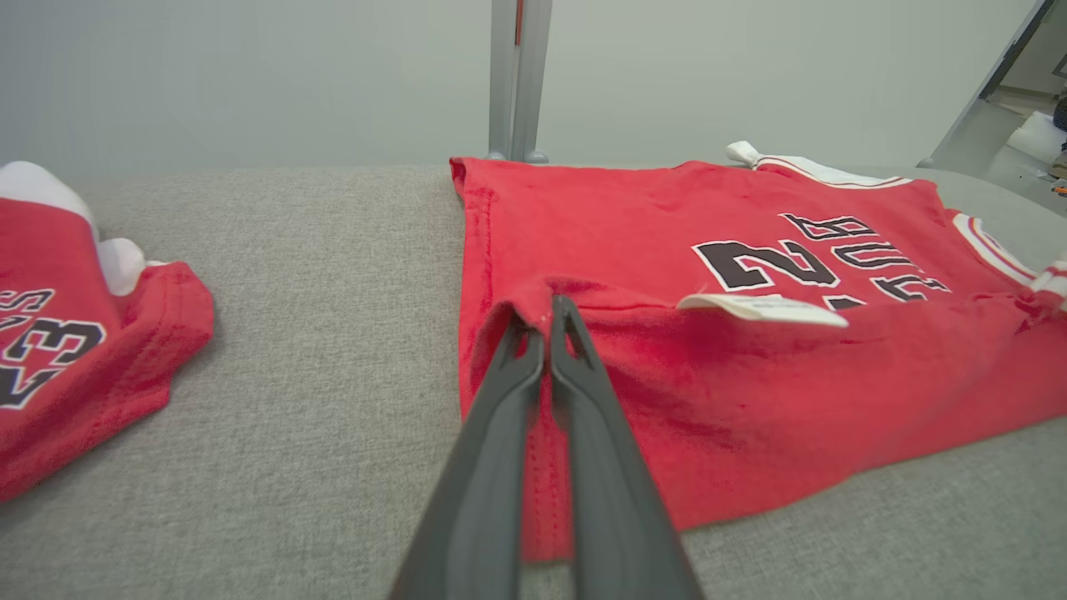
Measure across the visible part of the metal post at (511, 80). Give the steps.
True size ~ 7.7 cm
Edge pixels: (490, 80), (543, 82)
Apparent size = sqrt((543 - 490)**2 + (82 - 80)**2) = 53 px
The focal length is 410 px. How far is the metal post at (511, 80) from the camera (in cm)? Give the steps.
Depth = focal length * true size / apparent size = 410 * 7.7 / 53 = 59.6 cm
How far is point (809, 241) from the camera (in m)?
0.264
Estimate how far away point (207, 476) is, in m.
0.126
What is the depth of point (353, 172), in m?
0.298
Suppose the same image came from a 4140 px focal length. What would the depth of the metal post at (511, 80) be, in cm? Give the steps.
Depth = focal length * true size / apparent size = 4140 * 7.7 / 53 = 601.5 cm
